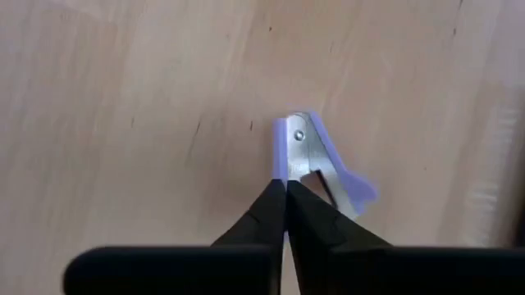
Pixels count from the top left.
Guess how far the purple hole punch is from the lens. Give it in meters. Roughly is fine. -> Roughly 0.12 metres.
